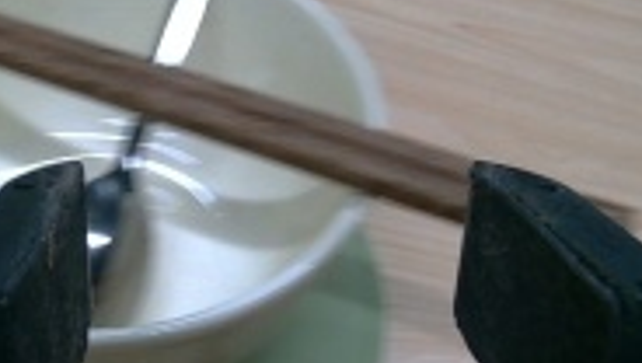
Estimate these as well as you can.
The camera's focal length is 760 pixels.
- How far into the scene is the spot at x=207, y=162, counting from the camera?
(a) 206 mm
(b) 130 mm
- a
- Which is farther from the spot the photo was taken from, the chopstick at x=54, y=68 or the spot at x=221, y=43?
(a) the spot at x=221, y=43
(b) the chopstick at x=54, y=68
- a
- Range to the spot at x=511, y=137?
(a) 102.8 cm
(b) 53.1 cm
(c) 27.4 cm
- c
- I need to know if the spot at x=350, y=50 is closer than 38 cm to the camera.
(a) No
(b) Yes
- b
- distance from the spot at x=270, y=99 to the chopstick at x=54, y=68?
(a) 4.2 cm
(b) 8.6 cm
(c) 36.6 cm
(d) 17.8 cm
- a
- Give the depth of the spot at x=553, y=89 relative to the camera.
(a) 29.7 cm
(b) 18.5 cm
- a
